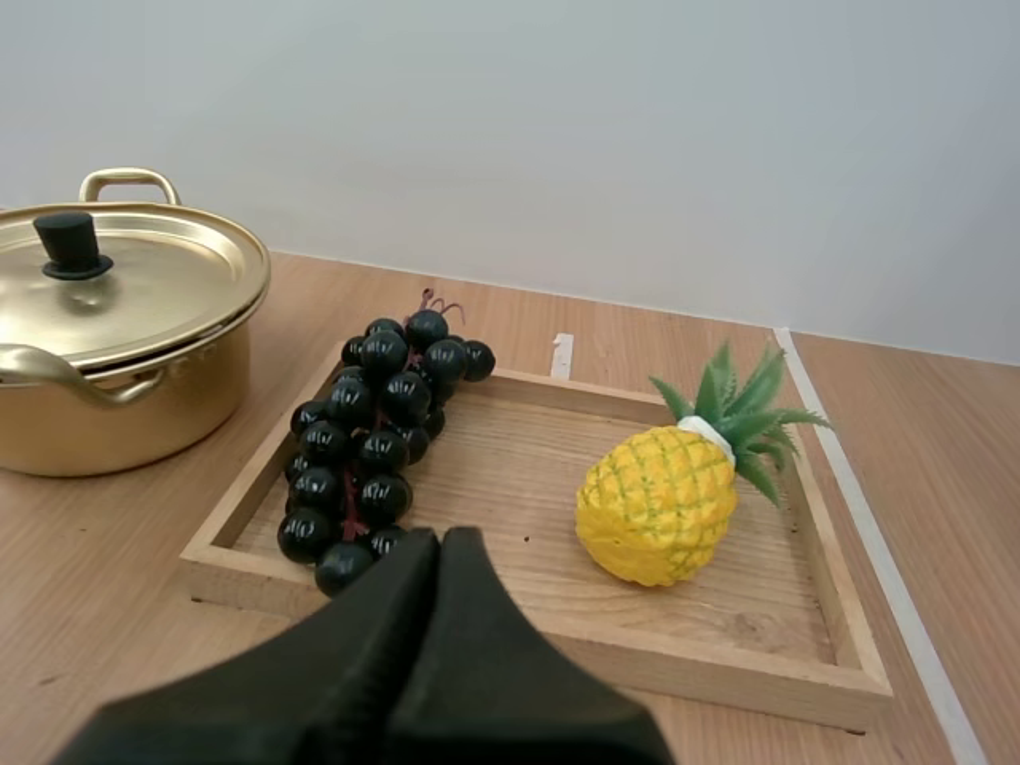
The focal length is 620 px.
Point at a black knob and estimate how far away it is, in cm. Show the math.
Position in the image: (66, 231)
Endpoints: (66, 212), (80, 279)
Size in pixels = √((80 − 66)² + (279 − 212)²) = 68 px
Physical size ≈ 3.0 cm
Distance from the camera = focal length × physical size ÷ size in pixels = 620 × 3.0 ÷ 68 = 27.4 cm
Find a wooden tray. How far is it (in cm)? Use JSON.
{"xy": [767, 633], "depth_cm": 24.8}
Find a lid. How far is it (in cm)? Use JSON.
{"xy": [107, 282], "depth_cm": 28.5}
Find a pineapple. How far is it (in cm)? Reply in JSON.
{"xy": [657, 501], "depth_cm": 22.8}
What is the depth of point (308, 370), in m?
0.377
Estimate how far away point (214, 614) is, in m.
0.240
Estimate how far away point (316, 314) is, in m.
0.431
